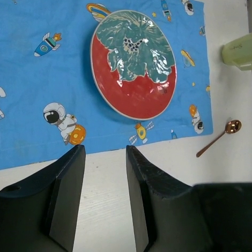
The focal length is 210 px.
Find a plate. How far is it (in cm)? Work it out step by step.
Pixel: (133, 64)
Edges: (123, 9), (142, 119)
Span in the image = √((142 − 123)² + (119 − 9)²) = 112 px
Real span ≈ 21.3 cm
Distance from the camera = focal length × real span / span in the image = 210 × 21.3 / 112 = 39.9 cm
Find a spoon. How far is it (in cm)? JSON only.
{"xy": [232, 126], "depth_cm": 62.7}
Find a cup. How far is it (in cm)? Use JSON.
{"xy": [245, 48], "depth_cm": 55.6}
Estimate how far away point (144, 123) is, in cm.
44.2
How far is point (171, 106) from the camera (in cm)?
48.8
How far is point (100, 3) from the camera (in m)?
0.390
